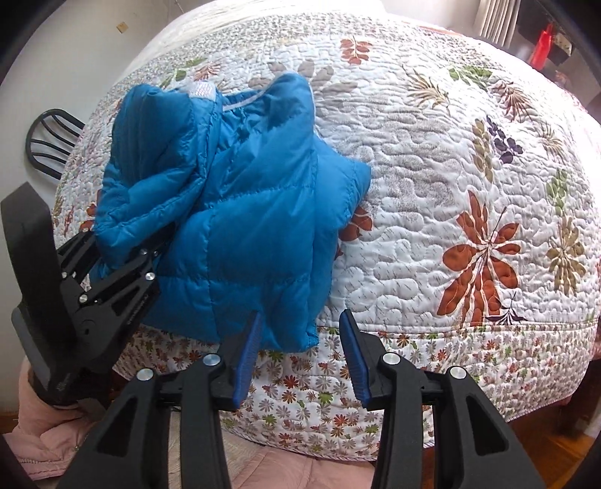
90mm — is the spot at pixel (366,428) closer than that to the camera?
no
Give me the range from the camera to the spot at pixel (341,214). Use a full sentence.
The spot at pixel (341,214) has a depth from the camera of 173mm.
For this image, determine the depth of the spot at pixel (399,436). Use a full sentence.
The camera's distance to the spot at pixel (399,436) comes out to 42mm.
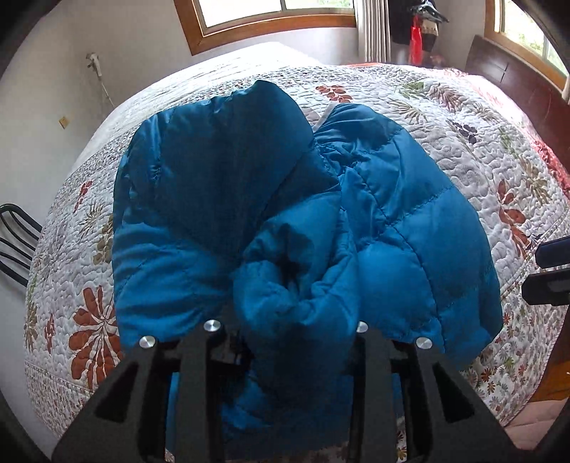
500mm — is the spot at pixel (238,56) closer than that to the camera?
no
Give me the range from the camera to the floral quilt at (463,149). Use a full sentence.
The floral quilt at (463,149) has a depth from the camera of 235mm.
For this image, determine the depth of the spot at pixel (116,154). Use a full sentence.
The camera's distance to the spot at pixel (116,154) comes out to 389mm.
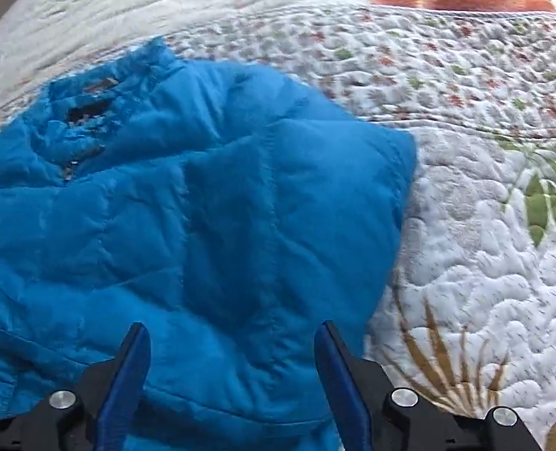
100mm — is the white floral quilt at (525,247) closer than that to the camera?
no
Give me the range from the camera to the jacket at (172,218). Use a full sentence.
The jacket at (172,218) has a depth from the camera of 211mm.
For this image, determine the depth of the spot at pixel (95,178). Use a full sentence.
The camera's distance to the spot at pixel (95,178) comes out to 250mm.
